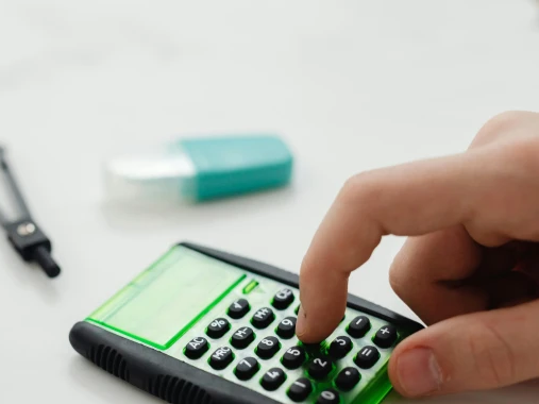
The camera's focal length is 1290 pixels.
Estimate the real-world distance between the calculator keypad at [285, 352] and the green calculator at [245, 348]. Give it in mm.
12 millimetres or so.
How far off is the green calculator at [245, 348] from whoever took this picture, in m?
I'd say 0.386 metres.
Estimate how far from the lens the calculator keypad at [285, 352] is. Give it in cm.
Roughly 38.2 centimetres.
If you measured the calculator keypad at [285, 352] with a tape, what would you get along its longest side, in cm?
I'd guess 5.8 centimetres.
